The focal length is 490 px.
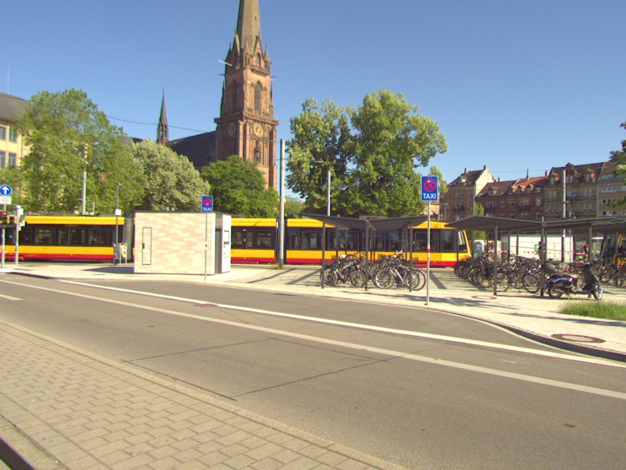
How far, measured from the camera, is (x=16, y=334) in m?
7.28

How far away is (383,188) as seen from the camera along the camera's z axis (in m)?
65.2

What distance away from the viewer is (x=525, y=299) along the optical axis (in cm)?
1487

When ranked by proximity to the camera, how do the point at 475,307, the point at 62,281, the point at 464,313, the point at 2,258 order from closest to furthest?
the point at 464,313 < the point at 475,307 < the point at 62,281 < the point at 2,258

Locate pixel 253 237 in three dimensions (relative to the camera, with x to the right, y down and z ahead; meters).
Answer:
(-4.09, 0.18, 33.78)

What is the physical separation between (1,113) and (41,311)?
82.1 metres

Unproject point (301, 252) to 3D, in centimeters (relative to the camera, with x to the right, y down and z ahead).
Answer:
(-76, 116, 3327)

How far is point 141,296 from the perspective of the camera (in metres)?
14.6

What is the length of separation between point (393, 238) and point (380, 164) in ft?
89.4

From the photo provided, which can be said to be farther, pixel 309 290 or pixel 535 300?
pixel 309 290

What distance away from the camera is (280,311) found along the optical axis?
11528mm

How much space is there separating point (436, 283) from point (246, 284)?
7.97 m

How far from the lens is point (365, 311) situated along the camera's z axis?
37.0 ft

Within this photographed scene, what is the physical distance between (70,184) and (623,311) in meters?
62.4

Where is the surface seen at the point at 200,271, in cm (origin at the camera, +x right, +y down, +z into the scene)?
(-508, 161, 2234)

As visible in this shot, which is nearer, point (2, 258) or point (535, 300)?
point (535, 300)

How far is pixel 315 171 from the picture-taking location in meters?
66.3

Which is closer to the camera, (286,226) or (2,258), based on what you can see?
(286,226)

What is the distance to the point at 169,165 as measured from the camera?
72.7m

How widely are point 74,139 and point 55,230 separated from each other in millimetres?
30677

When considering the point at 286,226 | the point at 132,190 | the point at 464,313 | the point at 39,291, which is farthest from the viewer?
the point at 132,190

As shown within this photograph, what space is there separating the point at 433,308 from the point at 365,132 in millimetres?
52094

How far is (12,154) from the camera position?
256 ft
